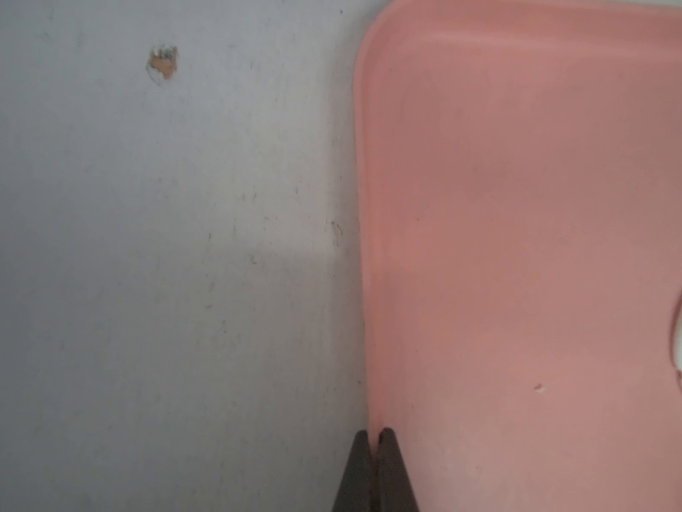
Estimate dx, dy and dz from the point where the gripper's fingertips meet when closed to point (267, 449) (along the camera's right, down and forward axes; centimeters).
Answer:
(-3.0, 1.2, 1.0)

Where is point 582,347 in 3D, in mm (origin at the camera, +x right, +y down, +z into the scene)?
(94, 33, 106)

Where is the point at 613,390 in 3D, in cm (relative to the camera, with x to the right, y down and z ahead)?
(10.5, 4.9, 10.5)

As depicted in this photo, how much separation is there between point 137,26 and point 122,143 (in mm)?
43

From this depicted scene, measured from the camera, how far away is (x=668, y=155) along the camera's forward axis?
12.1cm

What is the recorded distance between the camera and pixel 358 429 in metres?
0.106

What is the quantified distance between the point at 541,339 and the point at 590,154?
7.7 cm

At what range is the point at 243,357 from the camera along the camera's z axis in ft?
0.339

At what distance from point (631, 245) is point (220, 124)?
171 mm

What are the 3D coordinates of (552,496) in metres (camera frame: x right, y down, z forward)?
(0.077, 0.082, 0.098)

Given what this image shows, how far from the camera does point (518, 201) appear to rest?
11.5 cm

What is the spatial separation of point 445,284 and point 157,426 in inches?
4.45

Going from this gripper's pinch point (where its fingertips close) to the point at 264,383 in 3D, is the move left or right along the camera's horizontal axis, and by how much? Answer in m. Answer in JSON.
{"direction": "left", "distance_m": 0.032}

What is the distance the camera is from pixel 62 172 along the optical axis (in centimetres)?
10.5

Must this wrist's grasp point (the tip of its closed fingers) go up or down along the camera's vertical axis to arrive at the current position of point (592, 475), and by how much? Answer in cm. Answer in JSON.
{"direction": "down", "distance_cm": 2.2}

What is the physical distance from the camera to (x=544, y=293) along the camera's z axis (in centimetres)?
10.9

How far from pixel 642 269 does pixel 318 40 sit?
0.157 m

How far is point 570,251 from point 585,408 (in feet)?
0.186

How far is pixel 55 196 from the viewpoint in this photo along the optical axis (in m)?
0.104

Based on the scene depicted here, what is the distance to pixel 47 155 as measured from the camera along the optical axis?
4.16 inches

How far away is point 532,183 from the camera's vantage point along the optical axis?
0.116m

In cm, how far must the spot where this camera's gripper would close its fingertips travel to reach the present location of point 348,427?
1.5
